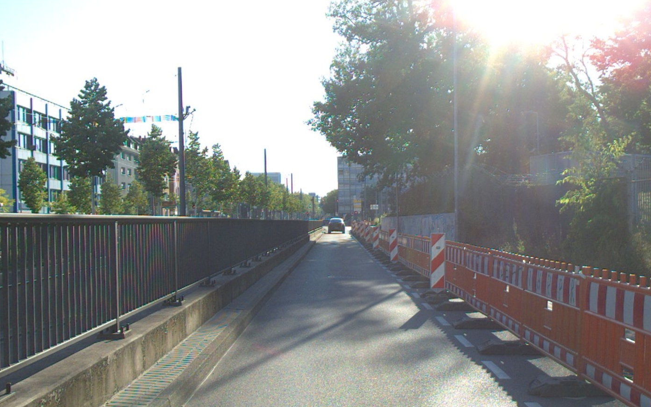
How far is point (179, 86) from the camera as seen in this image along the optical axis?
44.1m

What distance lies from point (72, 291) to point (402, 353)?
448cm

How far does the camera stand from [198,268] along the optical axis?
10.6 m

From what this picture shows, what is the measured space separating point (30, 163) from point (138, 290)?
54566mm

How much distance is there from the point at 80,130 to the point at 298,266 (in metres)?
9.03

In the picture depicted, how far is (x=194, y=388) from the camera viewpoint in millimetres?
6749

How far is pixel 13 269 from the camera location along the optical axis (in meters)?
4.52

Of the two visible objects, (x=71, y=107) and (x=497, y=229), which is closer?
(x=71, y=107)

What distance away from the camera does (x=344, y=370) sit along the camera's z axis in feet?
26.0

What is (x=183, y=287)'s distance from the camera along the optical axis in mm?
9526

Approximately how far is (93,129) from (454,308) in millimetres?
18129

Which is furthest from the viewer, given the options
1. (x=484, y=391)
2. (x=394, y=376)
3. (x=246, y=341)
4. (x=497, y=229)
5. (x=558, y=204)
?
(x=497, y=229)

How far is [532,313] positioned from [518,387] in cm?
188

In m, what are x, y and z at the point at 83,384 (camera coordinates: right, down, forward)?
(-1.63, 1.16, 5.14)

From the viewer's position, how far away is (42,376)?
500 centimetres

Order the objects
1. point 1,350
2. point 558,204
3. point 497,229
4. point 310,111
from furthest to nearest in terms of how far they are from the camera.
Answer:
point 310,111, point 497,229, point 558,204, point 1,350

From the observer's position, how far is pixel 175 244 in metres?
9.05

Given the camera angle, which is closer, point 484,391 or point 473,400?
point 473,400

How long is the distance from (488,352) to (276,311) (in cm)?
504

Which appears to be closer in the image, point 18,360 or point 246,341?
point 18,360

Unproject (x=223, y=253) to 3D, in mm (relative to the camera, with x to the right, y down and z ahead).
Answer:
(-1748, 825, 13029)

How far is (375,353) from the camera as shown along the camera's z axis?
29.2 feet

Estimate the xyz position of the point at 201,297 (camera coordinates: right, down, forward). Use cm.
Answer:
(-164, 119, 1005)
